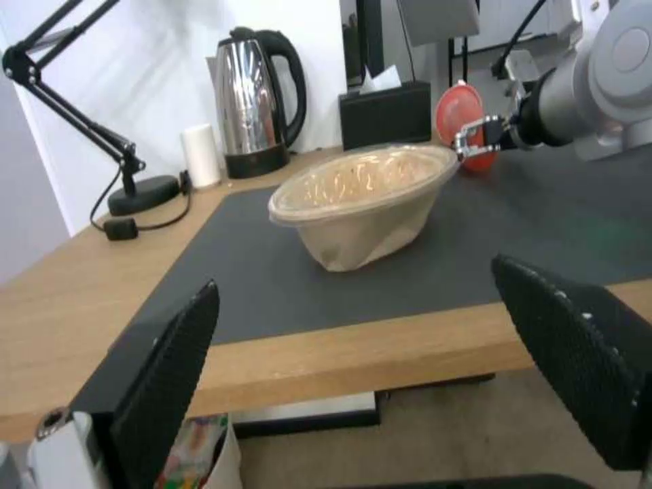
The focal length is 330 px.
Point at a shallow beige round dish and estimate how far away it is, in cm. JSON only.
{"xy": [356, 206], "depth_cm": 27.9}
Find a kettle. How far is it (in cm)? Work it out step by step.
Location: (257, 134)
Edge pixels: (217, 106), (305, 91)
Size in the image = sqrt((305 - 217)^2 + (106 - 91)^2) = 89 px
Actual size: about 19.5 cm
Depth = focal length * actual size / size in the image = 330 * 19.5 / 89 = 72.3 cm
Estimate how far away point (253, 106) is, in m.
0.70
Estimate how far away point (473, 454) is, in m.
1.00
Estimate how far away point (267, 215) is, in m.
0.52
